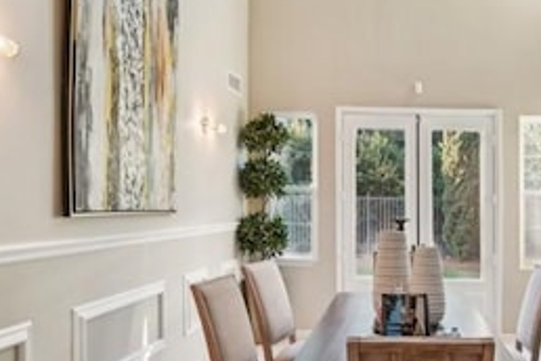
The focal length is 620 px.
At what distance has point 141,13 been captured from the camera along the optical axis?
4.14 metres

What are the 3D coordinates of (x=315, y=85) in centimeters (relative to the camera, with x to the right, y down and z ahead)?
(51, -98, 658)

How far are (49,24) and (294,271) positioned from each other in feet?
12.7

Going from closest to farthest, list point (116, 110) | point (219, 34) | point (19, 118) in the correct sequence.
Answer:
point (19, 118) → point (116, 110) → point (219, 34)

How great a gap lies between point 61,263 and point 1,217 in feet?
1.59

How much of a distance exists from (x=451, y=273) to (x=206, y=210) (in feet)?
8.71

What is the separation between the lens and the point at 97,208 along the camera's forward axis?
11.7ft

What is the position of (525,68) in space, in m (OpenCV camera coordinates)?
(2.64, -1.18, 6.13)

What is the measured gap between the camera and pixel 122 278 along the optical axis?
3.95 m

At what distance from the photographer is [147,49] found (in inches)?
166

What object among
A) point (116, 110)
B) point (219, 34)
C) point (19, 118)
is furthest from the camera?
point (219, 34)

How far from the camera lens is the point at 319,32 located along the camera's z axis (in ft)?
21.6

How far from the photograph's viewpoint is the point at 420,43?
638 centimetres

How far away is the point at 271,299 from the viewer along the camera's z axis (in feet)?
12.7

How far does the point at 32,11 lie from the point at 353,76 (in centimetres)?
382

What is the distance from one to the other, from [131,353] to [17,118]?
5.39ft

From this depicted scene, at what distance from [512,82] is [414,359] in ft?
16.6

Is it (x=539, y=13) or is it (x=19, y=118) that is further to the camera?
(x=539, y=13)

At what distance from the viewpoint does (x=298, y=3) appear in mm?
6650

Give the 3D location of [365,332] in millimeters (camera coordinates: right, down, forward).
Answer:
(455, 719, 2886)

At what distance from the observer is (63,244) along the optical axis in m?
3.34

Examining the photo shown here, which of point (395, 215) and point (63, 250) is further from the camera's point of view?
point (395, 215)

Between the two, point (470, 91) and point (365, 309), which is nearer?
point (365, 309)
